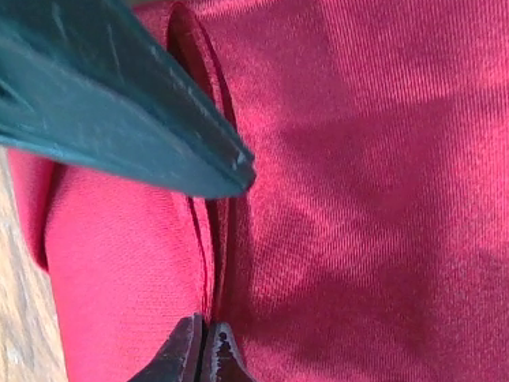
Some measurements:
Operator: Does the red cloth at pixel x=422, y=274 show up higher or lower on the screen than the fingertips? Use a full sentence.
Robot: In the picture, the red cloth at pixel x=422, y=274 appears higher than the fingertips.
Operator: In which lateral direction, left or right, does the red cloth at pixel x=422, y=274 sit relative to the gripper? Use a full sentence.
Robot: Relative to my fingers, the red cloth at pixel x=422, y=274 is on my right.
